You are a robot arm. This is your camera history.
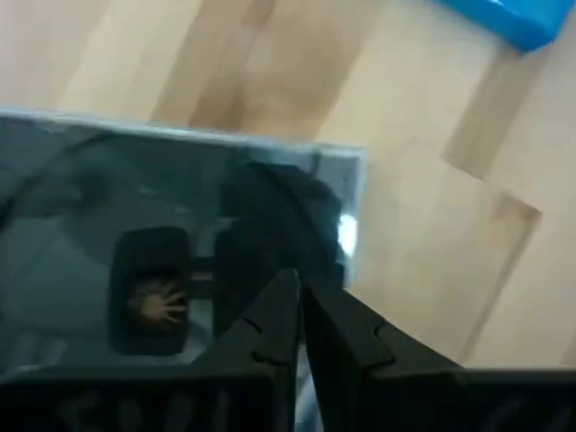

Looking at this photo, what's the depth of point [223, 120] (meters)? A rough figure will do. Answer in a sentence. The camera is separated from point [223, 120] by 0.14 metres.
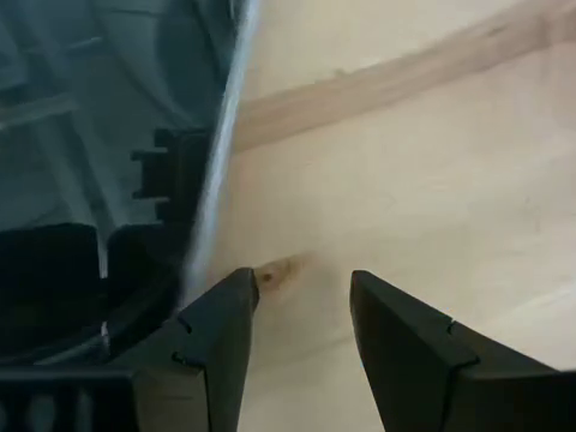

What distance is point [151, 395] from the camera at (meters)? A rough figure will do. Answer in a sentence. Looking through the camera, point [151, 395] is about 0.04 metres away.
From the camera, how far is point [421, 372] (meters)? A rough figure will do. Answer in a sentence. Point [421, 372] appears at a camera distance of 0.07 metres.
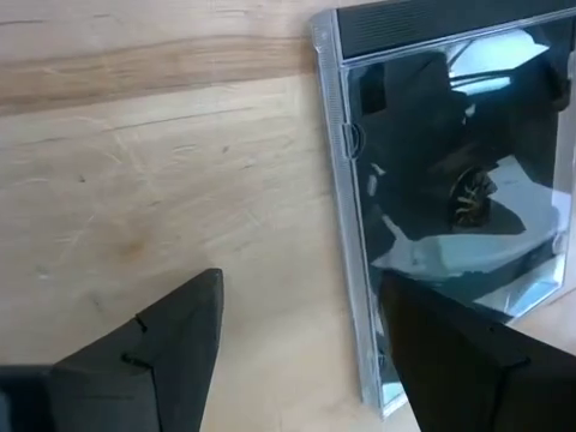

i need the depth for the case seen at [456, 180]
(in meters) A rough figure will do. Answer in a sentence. The case seen at [456, 180] appears at a camera distance of 0.15 metres.
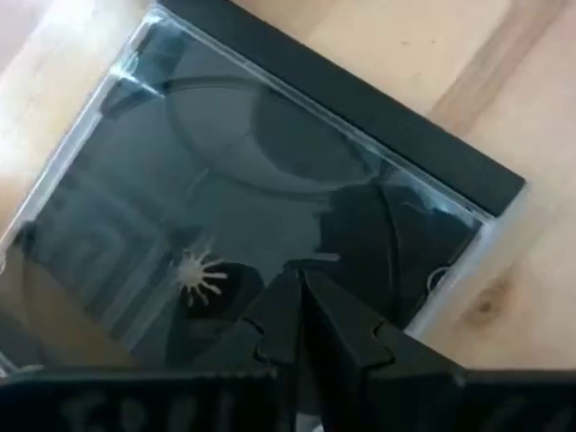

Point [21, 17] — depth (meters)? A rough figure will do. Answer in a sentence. Point [21, 17] appears at a camera distance of 0.14 metres.
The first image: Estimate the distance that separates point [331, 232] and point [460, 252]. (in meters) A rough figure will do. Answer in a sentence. Measured in 3D, the distance from point [331, 232] to point [460, 252] is 0.05 metres.
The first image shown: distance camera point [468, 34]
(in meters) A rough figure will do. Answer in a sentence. Measured from the camera, point [468, 34] is 0.15 metres away.
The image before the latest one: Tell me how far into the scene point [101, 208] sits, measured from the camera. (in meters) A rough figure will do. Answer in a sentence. From the lens, point [101, 208] is about 0.09 metres away.
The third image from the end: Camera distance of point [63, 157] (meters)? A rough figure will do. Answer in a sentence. The distance from the camera to point [63, 157] comes out to 0.09 metres.
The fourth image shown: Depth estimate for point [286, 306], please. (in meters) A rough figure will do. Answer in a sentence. Point [286, 306] appears at a camera distance of 0.08 metres.
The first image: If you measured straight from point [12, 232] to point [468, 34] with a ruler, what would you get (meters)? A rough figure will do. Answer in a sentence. A straight line from point [12, 232] to point [468, 34] would be 0.18 metres long.
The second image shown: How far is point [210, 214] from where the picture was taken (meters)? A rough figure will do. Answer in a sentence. From the lens, point [210, 214] is about 0.10 metres away.
